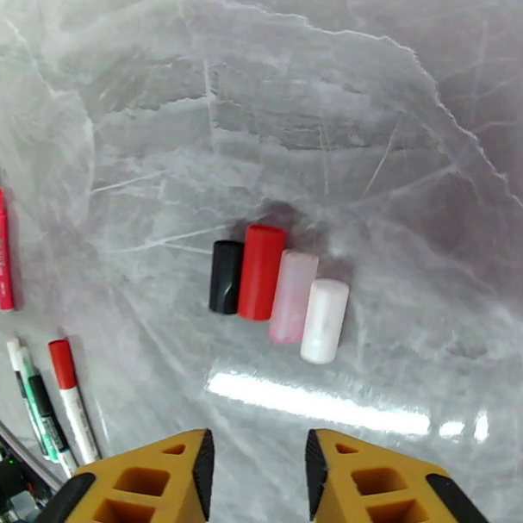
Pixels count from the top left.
Operator: If the translucent white cap at <328, 298> is tapped gently on its right side as the camera sees it, so it shifts a bit, are the short red plastic cap at <59, 349> and the translucent white cap at <328, 298> further apart or closer together afterwards?
Robot: Closer together
Operator: Is it wrong to say the short red plastic cap at <59, 349> isn't to the right of the translucent white cap at <328, 298>?
Robot: No
